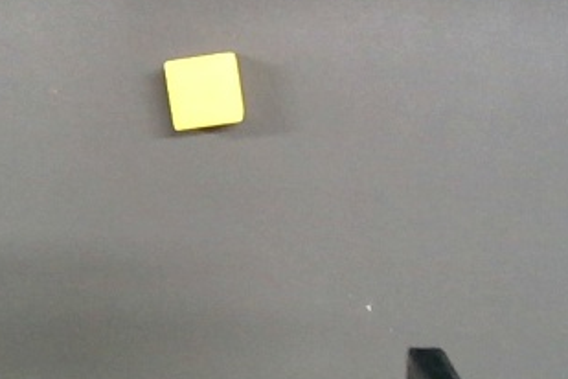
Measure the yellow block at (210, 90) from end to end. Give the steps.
Real span ≈ 5.1 cm
Opposite edges: (169, 96), (240, 86)
Span in the image = √((240 - 169)² + (96 - 86)²) = 72 px
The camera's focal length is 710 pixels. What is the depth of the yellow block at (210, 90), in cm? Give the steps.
Distance = focal length · real span / span in the image = 710 · 5.1 / 72 = 50.3 cm
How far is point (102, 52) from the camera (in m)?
0.553
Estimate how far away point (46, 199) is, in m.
0.563
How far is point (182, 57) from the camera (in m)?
0.551
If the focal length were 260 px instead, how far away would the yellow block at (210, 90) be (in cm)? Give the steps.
Distance = focal length · real span / span in the image = 260 · 5.1 / 72 = 18.4 cm
